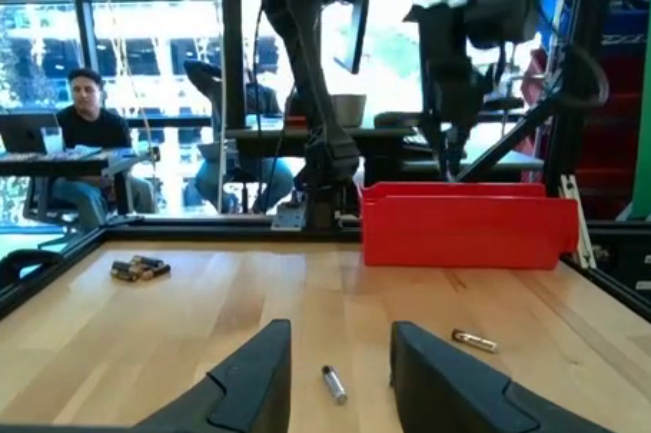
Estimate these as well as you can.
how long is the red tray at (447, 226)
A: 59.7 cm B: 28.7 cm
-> B
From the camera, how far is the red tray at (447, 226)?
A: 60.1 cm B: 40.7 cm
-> A
